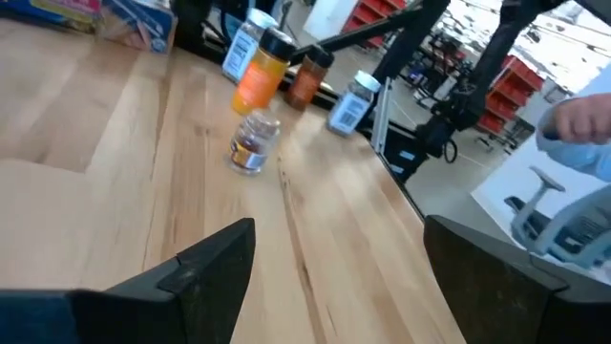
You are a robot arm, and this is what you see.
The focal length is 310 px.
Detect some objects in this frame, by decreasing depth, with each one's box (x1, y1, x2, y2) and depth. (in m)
1. red storage bin: [478, 112, 504, 134], 3.993 m
2. red storage bin: [496, 103, 516, 119], 3.848 m
3. red storage bin: [497, 81, 513, 98], 3.761 m
4. red storage bin: [511, 89, 528, 106], 3.753 m
5. red storage bin: [527, 71, 544, 91], 3.616 m
6. small glass jar: [327, 71, 381, 136], 0.512 m
7. brown spice bottle: [284, 45, 334, 111], 0.500 m
8. small glass jar: [222, 9, 278, 83], 0.453 m
9. blue cardboard box: [96, 0, 178, 54], 0.396 m
10. orange spice bottle: [232, 28, 296, 116], 0.389 m
11. small glass jar: [228, 109, 280, 175], 0.302 m

